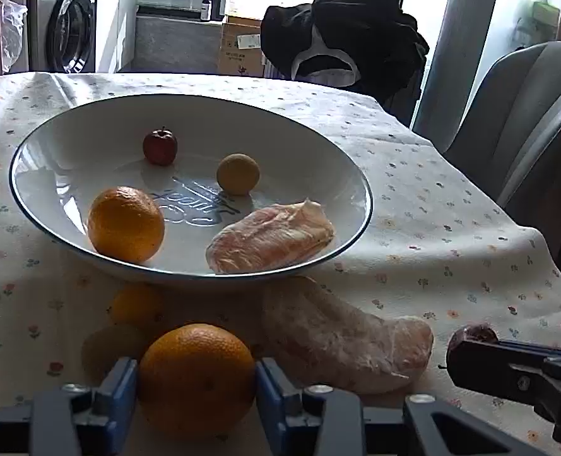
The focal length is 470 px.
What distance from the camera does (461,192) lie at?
40.0 cm

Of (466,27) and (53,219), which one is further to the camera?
(466,27)

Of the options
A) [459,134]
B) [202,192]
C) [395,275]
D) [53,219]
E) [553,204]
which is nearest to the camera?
[53,219]

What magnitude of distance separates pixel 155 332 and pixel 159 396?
0.197 feet

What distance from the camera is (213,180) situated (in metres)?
0.31

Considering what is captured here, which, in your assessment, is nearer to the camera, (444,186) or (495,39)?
(444,186)

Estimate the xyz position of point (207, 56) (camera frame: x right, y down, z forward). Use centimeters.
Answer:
(-40.3, -102.5, 264.7)

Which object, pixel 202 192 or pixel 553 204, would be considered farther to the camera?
pixel 553 204

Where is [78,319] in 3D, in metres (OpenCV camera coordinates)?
(-0.092, 0.042, 0.198)

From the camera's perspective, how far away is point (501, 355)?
0.519 feet

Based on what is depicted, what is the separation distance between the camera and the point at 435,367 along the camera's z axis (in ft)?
0.74

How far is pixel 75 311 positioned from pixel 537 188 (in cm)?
94.5

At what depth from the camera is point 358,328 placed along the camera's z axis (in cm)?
20.3

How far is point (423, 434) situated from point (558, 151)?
934 mm

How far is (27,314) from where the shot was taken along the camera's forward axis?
7.59 inches

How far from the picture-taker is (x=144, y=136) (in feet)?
1.05

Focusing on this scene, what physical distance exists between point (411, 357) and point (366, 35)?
108.8 cm

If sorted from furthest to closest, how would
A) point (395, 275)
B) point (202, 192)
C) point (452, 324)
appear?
point (202, 192) → point (395, 275) → point (452, 324)

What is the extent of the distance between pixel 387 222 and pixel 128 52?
263.8 cm

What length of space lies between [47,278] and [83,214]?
0.05m

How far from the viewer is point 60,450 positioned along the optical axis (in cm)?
6.6

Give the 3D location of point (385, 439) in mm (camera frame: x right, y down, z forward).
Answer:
(25, 45, 94)

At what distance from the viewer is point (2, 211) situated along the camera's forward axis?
0.816ft
